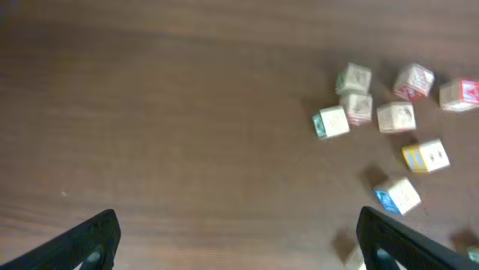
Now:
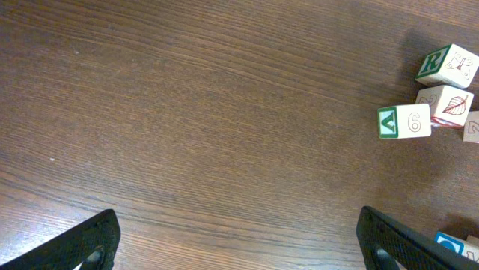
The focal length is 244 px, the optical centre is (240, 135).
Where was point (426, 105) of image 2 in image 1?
[342, 109]
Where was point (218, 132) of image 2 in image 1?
[194, 152]
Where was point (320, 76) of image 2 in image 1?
[265, 100]
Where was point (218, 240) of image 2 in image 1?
[205, 239]
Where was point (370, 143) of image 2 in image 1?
[312, 144]
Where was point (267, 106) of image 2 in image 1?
[229, 127]
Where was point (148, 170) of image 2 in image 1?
[142, 190]
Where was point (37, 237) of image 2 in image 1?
hidden
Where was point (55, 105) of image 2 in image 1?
[63, 150]
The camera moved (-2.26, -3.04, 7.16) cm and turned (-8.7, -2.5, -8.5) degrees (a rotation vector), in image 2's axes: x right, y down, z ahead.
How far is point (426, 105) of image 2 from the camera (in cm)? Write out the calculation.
In image 1: (342, 109)
Lens distortion: small
With the camera's turn undone = (342, 109) rotated by (8.7, 2.5, 8.5) degrees = (363, 87)
Shift in x = 363 - 426 = -63 px
Pixels from centre = 363 - 240 = 123 px
Depth = (focal length · move right - pixels from centre · move ahead) / shift = (244 · (-2.26) - 123 · 7.16) / (-63) = (-551.44 - 880.68) / (-63) = -1432.12 / (-63) = 22.7 cm
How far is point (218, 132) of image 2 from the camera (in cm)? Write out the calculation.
In image 1: (194, 152)
Lens distortion: small
With the camera's turn undone = (194, 152) rotated by (8.7, 2.5, 8.5) degrees = (206, 109)
Shift in y = 109 - 132 = -23 px
Pixels from centre = 109 - 135 = -26 px
Depth = (focal length · move down - pixels from centre · move ahead) / shift = (244 · (-3.04) - (-26) · 7.16) / (-23) = (-741.76 - (-186.16)) / (-23) = -555.6 / (-23) = 24.2 cm
